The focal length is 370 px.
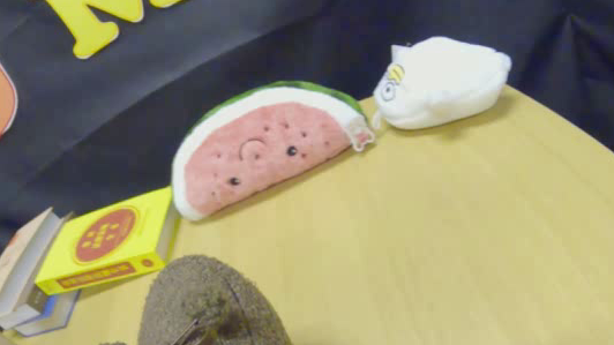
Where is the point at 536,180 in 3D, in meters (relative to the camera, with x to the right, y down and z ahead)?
(0.268, -0.004, 0.381)

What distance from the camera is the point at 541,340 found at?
0.736 ft

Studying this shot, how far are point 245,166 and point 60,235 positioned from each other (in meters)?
0.42

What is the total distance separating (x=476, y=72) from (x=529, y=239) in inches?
10.42

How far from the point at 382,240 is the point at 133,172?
66.2 cm

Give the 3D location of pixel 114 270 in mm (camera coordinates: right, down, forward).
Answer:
(-290, 154, 487)

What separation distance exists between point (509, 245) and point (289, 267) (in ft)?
0.79

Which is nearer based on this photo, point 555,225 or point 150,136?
point 555,225

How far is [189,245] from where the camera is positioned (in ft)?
1.71

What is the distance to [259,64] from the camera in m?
0.74

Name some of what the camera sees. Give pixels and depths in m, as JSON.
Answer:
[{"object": "yellow box", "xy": [112, 241], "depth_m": 0.520}, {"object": "watermelon plush", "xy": [263, 144], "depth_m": 0.502}, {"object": "white plush", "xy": [441, 82], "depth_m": 0.457}]

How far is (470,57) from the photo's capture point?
46.0 centimetres

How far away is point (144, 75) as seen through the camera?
717mm

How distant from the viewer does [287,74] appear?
75.8cm

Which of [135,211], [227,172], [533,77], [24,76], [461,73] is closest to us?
[461,73]

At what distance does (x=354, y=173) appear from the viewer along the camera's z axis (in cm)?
51.8

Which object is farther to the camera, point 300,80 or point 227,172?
point 300,80

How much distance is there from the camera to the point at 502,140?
0.47m
